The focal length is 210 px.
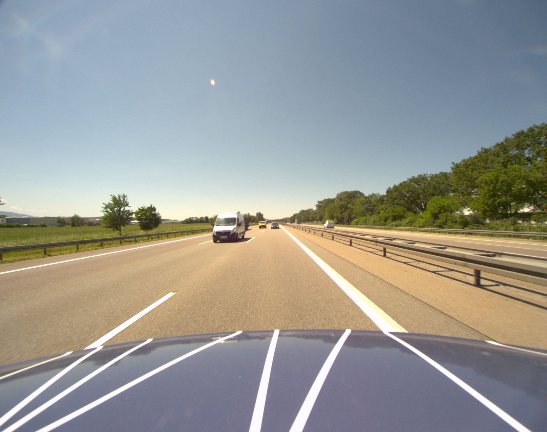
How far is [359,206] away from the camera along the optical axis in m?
76.4

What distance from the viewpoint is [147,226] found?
3249cm

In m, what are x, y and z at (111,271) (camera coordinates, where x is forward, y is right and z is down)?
(7.97, -6.13, 2.11)

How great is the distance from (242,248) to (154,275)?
6.89 metres

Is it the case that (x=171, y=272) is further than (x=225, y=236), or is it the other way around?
(x=225, y=236)

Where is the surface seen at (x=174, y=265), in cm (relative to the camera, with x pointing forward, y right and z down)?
(873, -410, 207)

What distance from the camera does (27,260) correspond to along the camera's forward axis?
1144 cm

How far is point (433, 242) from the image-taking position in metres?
16.2

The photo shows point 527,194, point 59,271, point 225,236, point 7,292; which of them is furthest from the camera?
point 527,194

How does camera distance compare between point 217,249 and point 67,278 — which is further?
point 217,249

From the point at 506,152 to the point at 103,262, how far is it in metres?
52.7

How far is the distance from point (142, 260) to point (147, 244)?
9.72 m

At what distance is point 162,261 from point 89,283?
348 cm

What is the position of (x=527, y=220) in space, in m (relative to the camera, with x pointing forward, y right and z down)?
(25.13, 30.76, 0.61)

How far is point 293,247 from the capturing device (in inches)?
521

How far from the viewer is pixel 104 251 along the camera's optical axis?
598 inches

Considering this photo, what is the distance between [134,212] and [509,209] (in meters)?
48.2

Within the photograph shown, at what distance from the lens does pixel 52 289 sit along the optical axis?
5.94 metres

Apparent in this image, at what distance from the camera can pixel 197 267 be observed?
8.25 metres

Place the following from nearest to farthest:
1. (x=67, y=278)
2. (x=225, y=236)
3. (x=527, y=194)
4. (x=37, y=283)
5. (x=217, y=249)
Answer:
(x=37, y=283) → (x=67, y=278) → (x=217, y=249) → (x=225, y=236) → (x=527, y=194)

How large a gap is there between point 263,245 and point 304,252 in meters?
4.29

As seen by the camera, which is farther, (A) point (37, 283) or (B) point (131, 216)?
(B) point (131, 216)

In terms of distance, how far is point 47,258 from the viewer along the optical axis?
12.1m
